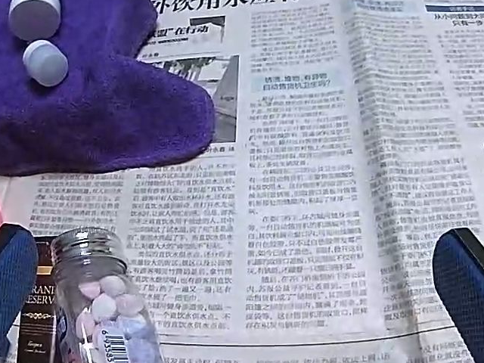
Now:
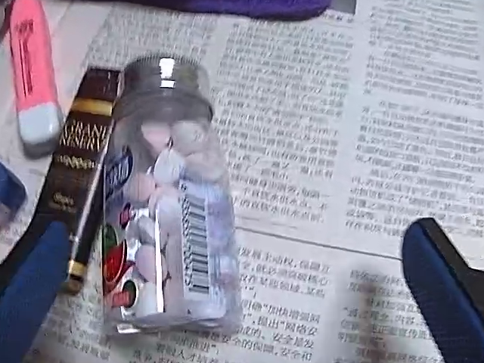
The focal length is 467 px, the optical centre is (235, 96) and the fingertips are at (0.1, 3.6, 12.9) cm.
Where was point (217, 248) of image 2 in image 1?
out of view
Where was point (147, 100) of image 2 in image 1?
[73, 266]
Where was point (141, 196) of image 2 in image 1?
[86, 333]
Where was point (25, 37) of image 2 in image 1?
out of view
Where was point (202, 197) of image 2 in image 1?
[126, 330]
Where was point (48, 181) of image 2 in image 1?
[21, 332]
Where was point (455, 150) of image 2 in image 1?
[334, 244]
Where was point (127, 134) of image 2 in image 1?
[64, 293]
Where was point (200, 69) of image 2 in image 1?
[108, 233]
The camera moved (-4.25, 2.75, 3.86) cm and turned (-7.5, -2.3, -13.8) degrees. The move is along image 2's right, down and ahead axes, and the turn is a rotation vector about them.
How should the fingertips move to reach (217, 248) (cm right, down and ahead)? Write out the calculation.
In image 1: out of view, so can't triangulate
Depth ≈ 11.6 cm
Right of the camera = (x - centre x) * depth / focal length = (217 - 235) * 11.6 / 467 = -0.4 cm
Down from the camera = (y - centre y) * depth / focal length = (248 - 96) * 11.6 / 467 = 3.8 cm
Offset = (right, down, depth) - fingertips = (-0.4, 3.8, 11.6) - (0.1, 3.6, 12.9) = (-0.5, 0.2, -1.3) cm
Would closing now pinch that exact spot? yes
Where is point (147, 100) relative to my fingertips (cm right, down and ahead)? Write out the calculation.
In image 1: (73, 266)
Lens distortion: too large to triangulate
Depth ≈ 13.7 cm
Right of the camera = (x - centre x) * depth / focal length = (147 - 235) * 13.7 / 467 = -2.6 cm
Down from the camera = (y - centre y) * depth / focal length = (100 - 96) * 13.7 / 467 = 0.1 cm
Offset = (right, down, depth) - fingertips = (-2.6, 0.1, 13.7) - (0.1, 3.6, 12.9) = (-2.7, -3.5, 0.8) cm
Would closing now pinch that exact spot? no
